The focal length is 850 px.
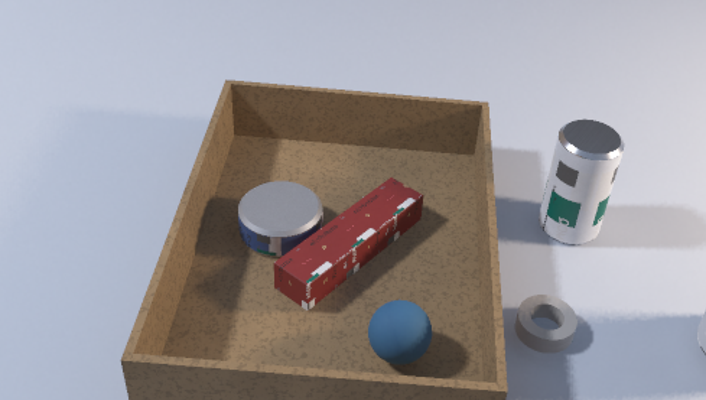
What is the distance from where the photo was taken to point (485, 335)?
2.503 ft

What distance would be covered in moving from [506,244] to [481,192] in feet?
0.20

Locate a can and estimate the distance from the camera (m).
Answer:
(581, 181), 0.839 m

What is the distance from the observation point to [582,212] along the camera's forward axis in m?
0.86

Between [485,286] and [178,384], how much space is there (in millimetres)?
288

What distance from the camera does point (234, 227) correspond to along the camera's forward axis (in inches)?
35.29

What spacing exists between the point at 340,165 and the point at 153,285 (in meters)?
0.31

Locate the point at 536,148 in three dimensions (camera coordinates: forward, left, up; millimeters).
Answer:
(1026, -223, 63)

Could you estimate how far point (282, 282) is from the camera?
0.82m

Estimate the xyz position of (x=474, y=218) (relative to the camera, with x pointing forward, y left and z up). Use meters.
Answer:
(0.920, -0.131, -0.020)

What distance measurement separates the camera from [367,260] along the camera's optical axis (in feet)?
2.82

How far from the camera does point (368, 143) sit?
1007mm

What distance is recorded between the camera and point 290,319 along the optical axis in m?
0.80

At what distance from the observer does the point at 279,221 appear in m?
0.85
